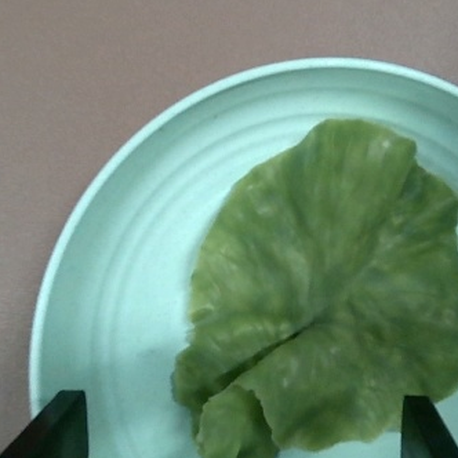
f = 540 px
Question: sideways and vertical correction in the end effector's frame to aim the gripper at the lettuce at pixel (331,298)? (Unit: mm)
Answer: 29 millimetres to the right and 31 millimetres up

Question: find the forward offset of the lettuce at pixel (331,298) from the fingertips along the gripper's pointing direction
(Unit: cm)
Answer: 2.9 centimetres

